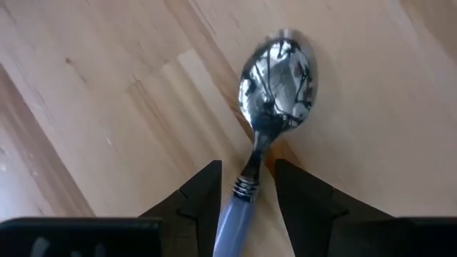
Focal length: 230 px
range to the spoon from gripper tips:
4 centimetres
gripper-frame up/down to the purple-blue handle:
2 centimetres down
